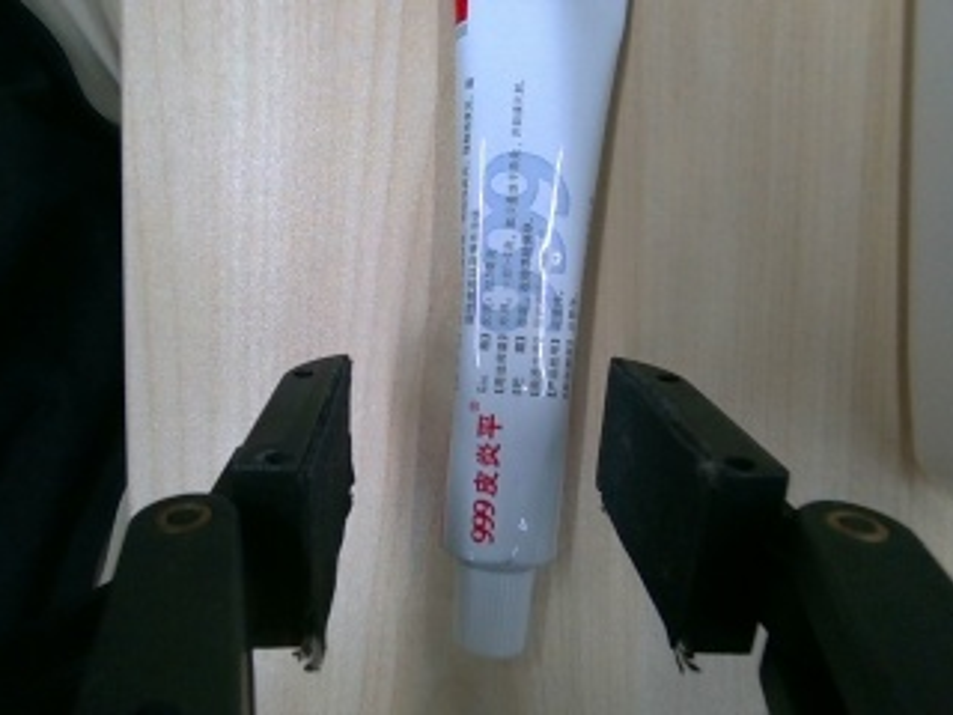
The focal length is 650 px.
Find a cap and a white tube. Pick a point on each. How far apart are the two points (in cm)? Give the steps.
Cap: at (495, 591), depth ≈ 11.6 cm
White tube: at (537, 46), depth ≈ 11.5 cm
Offset in the image plane ≈ 9.8 cm
Depth offset = 11.6 − 11.5 = 0.1 cm
Distance = √(offset in the image plane² + depth offset²) = √(9.8² + 0.1²) = 9.8 cm
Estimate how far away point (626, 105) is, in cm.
12.7
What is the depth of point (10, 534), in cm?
20.8
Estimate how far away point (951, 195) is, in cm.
12.2
